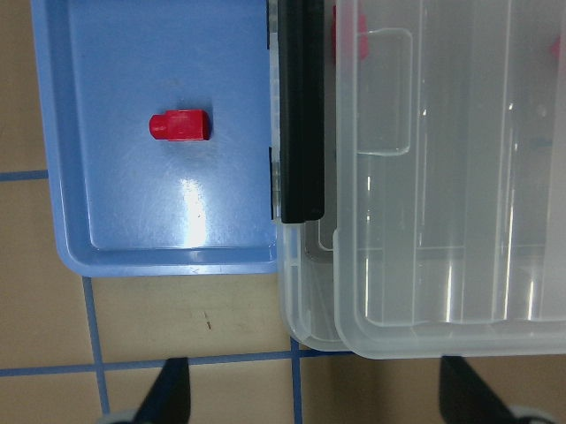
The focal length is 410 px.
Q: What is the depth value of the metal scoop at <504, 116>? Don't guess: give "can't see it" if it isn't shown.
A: can't see it
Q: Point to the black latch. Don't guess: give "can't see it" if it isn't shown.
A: <301, 114>
